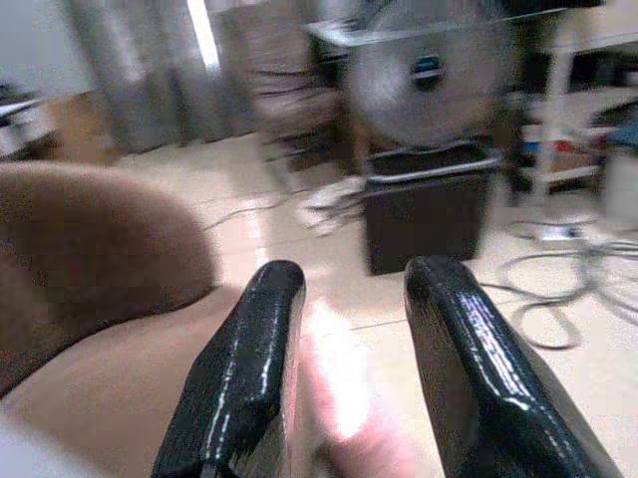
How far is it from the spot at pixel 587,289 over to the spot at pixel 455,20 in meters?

0.855

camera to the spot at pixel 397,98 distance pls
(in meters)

1.161

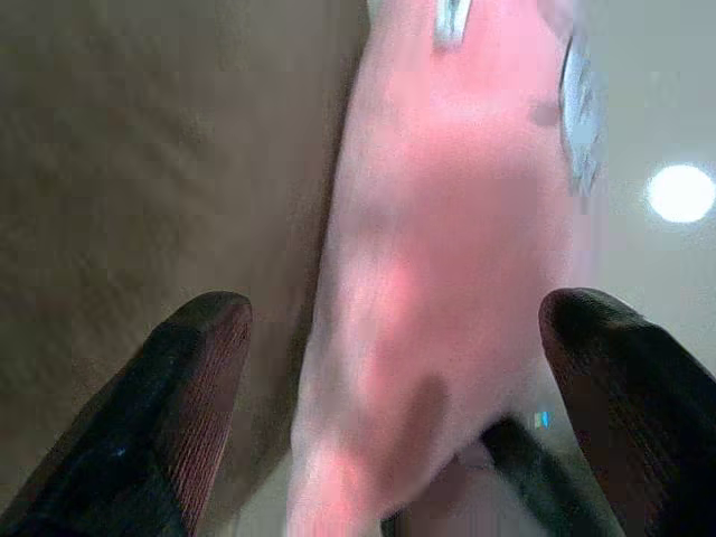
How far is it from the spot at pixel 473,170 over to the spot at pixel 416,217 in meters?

0.029

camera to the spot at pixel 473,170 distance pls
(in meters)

0.179

